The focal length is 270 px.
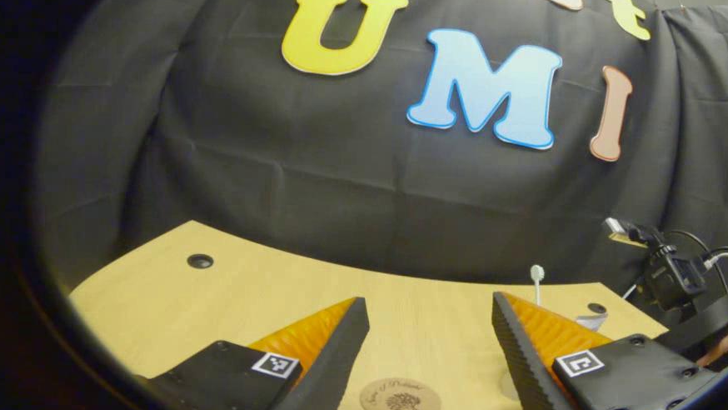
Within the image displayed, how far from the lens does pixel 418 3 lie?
573mm

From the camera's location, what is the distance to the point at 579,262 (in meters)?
0.650

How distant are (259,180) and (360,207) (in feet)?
1.037

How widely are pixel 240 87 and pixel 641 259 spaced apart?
1.630m

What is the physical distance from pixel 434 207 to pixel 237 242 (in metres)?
0.521

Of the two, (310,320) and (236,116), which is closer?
(310,320)

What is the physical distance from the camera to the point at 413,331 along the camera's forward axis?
0.410 metres

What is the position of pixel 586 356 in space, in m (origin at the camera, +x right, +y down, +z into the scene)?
(0.068, 0.064, 0.053)

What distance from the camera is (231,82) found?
2.322 feet

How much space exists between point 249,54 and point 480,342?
1039 millimetres

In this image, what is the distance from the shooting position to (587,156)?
567 millimetres

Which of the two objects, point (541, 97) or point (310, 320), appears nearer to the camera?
point (310, 320)

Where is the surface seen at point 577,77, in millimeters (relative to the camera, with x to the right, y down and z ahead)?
(625, -437, 521)

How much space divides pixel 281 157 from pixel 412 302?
1.782ft

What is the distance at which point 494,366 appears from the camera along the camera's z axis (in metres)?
0.312

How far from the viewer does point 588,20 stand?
44.7cm

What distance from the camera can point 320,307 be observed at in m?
0.449

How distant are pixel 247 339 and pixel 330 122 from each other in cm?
60.4

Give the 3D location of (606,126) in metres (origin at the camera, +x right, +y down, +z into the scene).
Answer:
(0.728, -0.262, 0.527)

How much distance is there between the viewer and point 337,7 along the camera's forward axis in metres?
0.621

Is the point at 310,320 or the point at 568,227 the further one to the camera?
the point at 568,227
